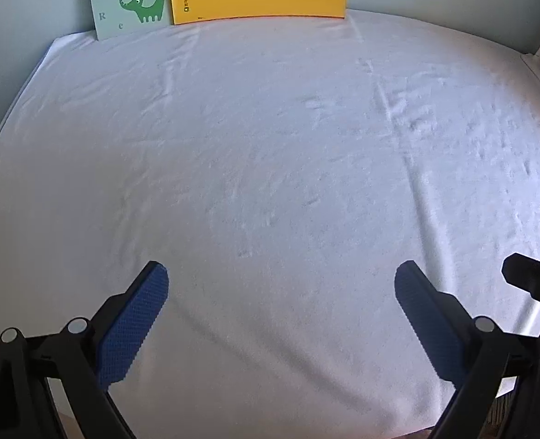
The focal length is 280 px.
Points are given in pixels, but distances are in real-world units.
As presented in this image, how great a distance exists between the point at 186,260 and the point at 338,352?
16.2 cm

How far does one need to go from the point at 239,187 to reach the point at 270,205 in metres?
0.04

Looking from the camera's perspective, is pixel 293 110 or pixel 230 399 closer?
pixel 230 399

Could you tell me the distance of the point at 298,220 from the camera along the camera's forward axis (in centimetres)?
27.6

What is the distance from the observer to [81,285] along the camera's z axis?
0.25 meters

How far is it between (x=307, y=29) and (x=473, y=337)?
19.69 inches

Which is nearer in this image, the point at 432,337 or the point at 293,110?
the point at 432,337

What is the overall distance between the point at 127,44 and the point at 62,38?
0.24m

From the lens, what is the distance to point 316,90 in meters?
0.34

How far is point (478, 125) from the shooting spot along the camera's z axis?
329mm

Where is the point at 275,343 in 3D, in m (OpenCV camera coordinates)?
(0.004, 0.108, 0.232)

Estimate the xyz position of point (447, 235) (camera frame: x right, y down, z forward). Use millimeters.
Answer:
(191, 22, 266)

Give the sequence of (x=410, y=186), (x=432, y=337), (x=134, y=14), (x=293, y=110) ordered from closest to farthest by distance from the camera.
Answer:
1. (x=432, y=337)
2. (x=410, y=186)
3. (x=293, y=110)
4. (x=134, y=14)

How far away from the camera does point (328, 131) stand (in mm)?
318

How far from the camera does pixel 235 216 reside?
10.94 inches

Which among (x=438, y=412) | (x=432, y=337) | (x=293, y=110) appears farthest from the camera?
(x=293, y=110)

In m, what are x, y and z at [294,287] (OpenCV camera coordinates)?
(0.022, 0.061, 0.252)

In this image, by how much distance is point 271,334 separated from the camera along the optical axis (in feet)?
0.77

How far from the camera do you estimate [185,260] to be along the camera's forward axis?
0.856 ft

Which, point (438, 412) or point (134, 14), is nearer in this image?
point (438, 412)

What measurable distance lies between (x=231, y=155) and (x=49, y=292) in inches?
10.45

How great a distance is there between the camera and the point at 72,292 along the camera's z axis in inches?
9.57

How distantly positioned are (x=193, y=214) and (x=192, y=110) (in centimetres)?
14.3
